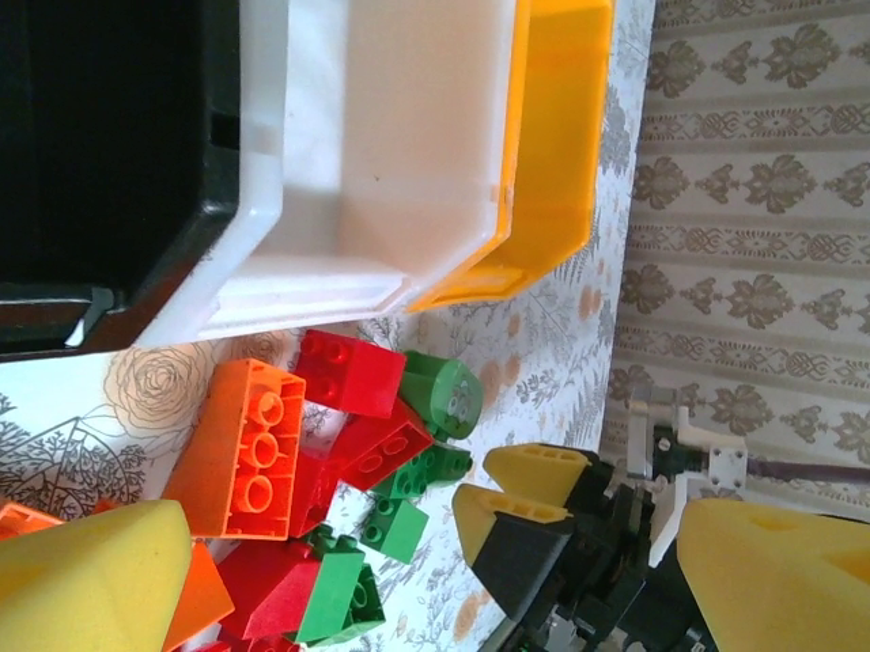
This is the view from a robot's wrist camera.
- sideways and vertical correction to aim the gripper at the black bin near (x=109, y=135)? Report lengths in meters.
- left by 0.08 meters; up by 0.06 meters
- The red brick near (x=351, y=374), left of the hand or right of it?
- left
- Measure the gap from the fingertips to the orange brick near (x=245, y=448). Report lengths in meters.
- 0.12 meters
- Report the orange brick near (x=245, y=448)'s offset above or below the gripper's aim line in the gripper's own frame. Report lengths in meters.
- down by 0.05 meters
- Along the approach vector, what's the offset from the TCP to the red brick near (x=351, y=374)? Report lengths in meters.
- 0.13 meters
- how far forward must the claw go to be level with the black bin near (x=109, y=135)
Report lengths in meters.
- 0.07 meters
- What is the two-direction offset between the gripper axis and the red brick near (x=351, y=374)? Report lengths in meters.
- left by 0.04 meters; down by 0.05 meters
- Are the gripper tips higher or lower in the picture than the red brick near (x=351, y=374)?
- lower
